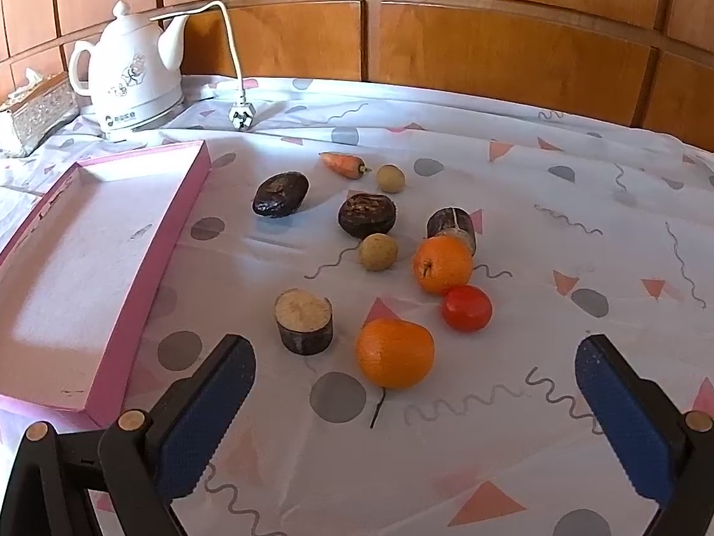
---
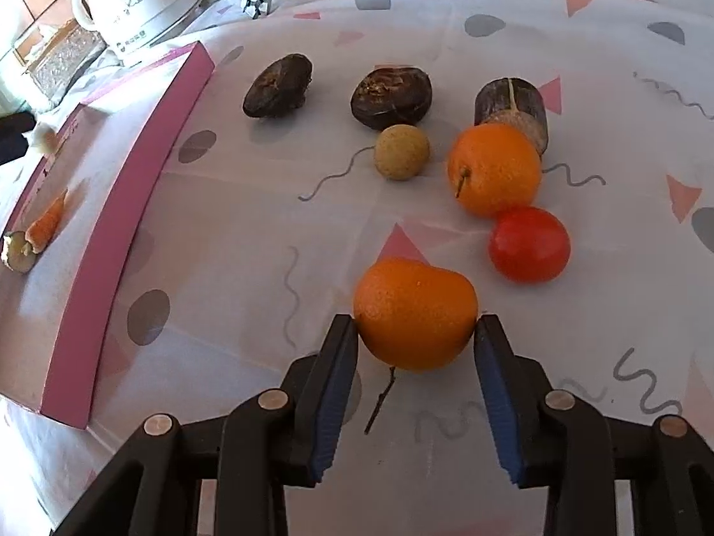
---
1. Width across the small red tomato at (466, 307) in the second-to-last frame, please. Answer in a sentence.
Side to side, the width of the small red tomato at (466, 307) in the second-to-last frame is about 0.032 metres.
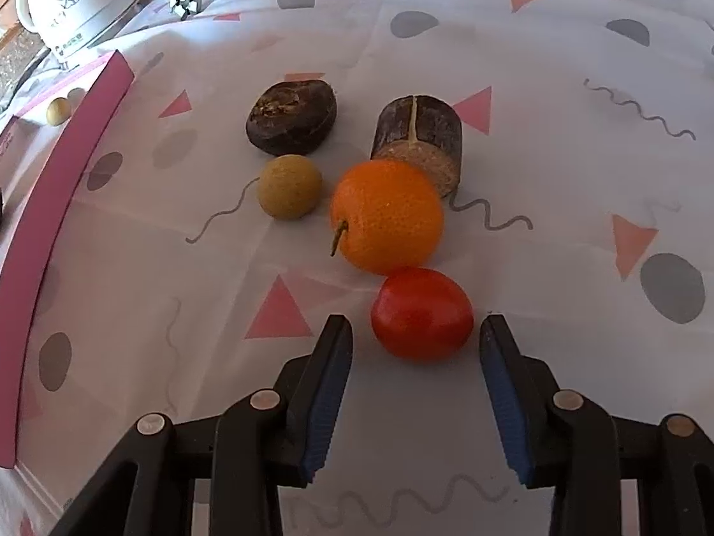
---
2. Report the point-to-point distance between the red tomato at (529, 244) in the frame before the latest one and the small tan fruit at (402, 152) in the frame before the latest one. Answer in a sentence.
Between the red tomato at (529, 244) in the frame before the latest one and the small tan fruit at (402, 152) in the frame before the latest one, the distance is 0.074 metres.
